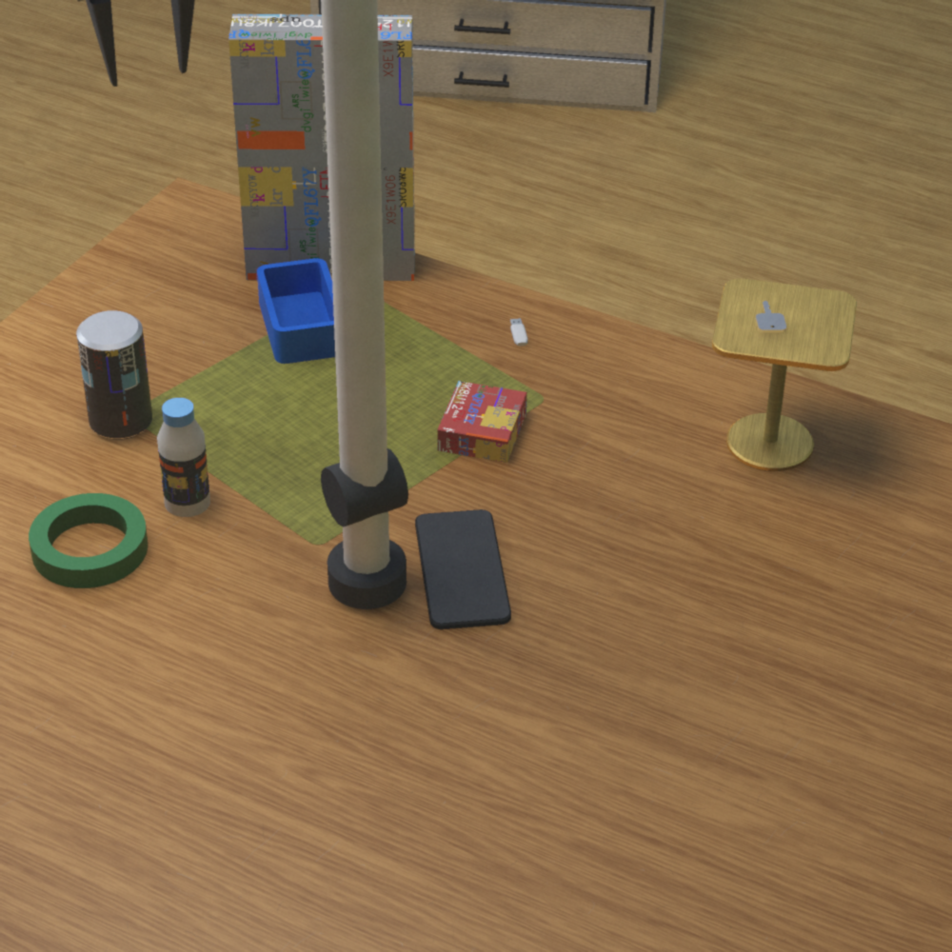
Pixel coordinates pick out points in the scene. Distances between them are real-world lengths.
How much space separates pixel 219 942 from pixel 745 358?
0.763m

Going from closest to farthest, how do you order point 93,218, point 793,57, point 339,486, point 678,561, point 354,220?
point 354,220 < point 339,486 < point 678,561 < point 93,218 < point 793,57

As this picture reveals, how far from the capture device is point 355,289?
1781 mm

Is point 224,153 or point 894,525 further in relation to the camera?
point 224,153

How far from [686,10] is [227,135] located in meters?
1.009

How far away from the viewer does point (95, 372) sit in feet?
7.005

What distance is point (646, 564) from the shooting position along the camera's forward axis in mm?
2056

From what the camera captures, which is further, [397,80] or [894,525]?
[397,80]

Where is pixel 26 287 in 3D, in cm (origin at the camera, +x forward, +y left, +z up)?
(350.4, 74.4, 31.2)

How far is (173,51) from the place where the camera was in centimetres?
411.2

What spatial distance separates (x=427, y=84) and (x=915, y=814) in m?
2.419

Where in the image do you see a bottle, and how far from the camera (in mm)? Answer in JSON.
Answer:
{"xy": [183, 460], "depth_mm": 2055}

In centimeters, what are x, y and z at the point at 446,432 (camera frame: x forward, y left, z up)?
(216.5, 3.1, 4.4)

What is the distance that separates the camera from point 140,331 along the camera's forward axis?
2136 mm

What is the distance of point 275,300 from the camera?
7.807 feet

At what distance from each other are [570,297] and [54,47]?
127.8 cm

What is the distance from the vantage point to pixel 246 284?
240.9cm

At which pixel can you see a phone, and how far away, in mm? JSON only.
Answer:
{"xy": [462, 569], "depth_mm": 2035}

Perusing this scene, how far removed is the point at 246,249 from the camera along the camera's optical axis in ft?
7.834
